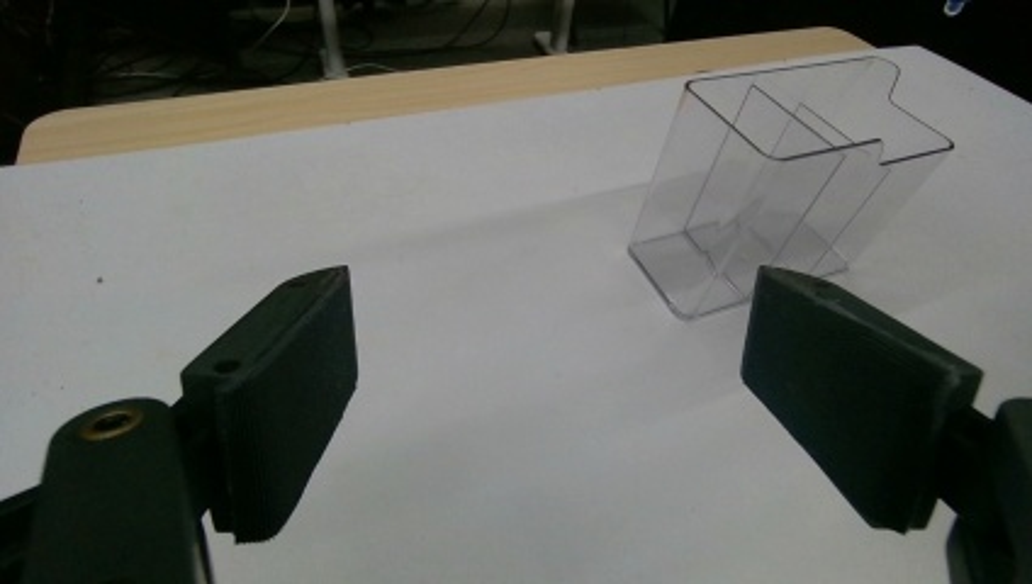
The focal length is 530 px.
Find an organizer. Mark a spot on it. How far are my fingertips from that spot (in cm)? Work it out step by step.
Where the fingertips would meet: at (563, 301), depth ≈ 11.2 cm
Organizer: at (797, 156), depth ≈ 20.5 cm
Ahead = object depth − fingertip depth = 20.5 − 11.2 = 9.3 cm
Right of the fingertips ≈ 10.0 cm
Down from the fingertips ≈ -5.5 cm
Distance = √(ahead² + right² + down²) = √(9.3² + 10.0² + (-5.5)²) = 14.7 cm
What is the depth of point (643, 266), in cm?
29.7
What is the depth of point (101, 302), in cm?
25.0
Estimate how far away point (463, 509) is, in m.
0.20
